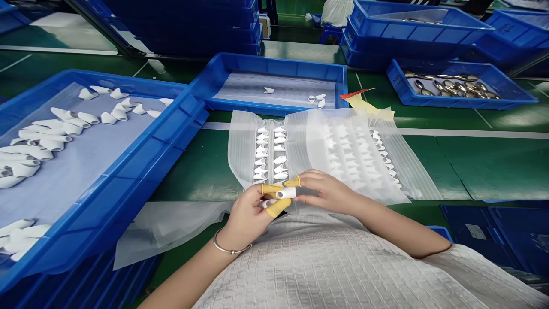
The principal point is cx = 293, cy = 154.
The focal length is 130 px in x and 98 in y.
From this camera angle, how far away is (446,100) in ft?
1.959

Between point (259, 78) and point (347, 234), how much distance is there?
81.6 centimetres

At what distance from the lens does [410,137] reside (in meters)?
0.526

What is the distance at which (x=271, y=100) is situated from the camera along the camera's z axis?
1.811ft

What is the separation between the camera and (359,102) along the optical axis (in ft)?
1.796

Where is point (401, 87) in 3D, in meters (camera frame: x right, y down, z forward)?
(0.506, -0.416, 0.628)

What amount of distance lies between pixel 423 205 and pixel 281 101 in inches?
69.10

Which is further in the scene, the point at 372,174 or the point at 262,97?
the point at 262,97

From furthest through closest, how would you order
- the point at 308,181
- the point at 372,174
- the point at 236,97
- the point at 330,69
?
1. the point at 330,69
2. the point at 236,97
3. the point at 372,174
4. the point at 308,181

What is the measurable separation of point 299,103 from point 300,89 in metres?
0.121

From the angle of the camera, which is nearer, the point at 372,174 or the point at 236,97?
the point at 372,174

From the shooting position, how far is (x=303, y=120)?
0.435 m

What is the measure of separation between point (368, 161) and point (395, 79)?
2.085 ft

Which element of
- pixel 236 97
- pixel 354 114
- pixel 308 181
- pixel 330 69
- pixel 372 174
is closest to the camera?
pixel 308 181

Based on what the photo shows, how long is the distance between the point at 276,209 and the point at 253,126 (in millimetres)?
346

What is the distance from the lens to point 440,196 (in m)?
0.331

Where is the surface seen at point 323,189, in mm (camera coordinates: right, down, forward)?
(47, 76, 220)

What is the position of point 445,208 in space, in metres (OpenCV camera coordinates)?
(1.352, 0.643, 1.195)

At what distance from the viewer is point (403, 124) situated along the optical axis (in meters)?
0.577

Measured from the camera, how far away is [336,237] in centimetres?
20.9

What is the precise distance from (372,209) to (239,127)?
42.7 centimetres

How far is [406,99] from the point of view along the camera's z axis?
0.597 metres
